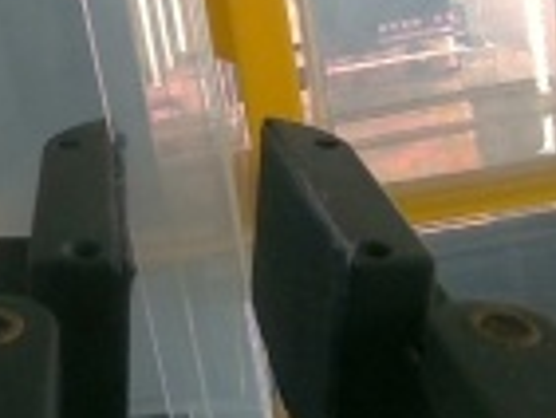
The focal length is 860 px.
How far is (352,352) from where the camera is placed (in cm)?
8.0

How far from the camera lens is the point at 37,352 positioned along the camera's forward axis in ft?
0.21

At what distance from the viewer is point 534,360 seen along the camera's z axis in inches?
2.89

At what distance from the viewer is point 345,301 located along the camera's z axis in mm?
78

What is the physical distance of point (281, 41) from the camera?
0.569ft

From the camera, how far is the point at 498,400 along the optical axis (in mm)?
68

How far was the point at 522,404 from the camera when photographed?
68mm
